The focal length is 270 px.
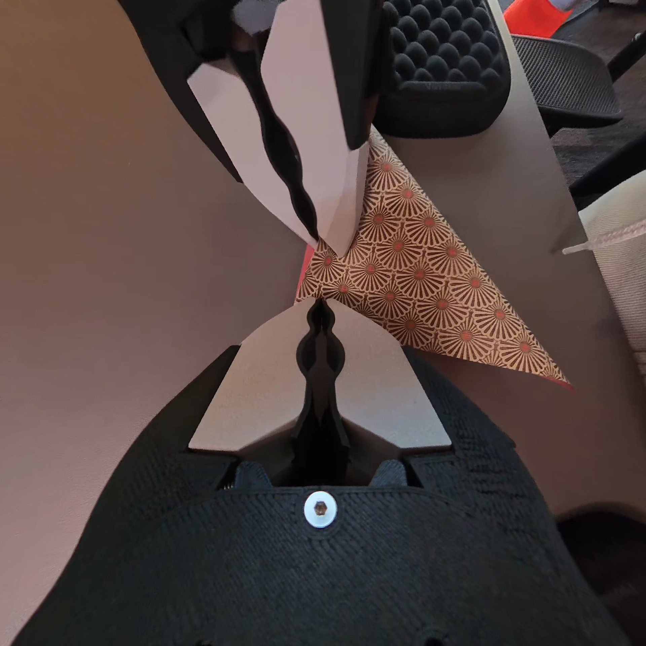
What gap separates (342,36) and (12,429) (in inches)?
7.42

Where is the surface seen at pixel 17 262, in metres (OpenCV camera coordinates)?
(-0.146, -0.029, 0.130)

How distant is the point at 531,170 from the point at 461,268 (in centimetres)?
13.4

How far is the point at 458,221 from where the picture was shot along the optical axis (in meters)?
0.172

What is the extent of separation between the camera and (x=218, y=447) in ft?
0.209

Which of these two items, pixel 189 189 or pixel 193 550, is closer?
pixel 193 550

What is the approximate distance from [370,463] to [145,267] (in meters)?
0.139

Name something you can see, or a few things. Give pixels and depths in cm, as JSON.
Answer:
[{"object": "patterned paper triangle", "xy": [416, 276], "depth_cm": 13.2}, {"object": "table", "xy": [105, 279], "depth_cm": 13.4}]

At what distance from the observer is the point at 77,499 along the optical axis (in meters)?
0.111

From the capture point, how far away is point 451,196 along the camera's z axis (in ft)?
0.577

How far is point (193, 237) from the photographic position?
0.145 m

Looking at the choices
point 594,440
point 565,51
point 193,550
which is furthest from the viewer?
point 565,51

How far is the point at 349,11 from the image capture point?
2.84 inches

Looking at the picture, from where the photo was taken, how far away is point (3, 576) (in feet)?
0.336

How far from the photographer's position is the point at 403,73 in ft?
0.551

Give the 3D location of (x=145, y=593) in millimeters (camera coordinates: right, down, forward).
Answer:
(-26, 40, 40)

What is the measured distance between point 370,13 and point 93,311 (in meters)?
0.155

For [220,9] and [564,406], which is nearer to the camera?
[220,9]
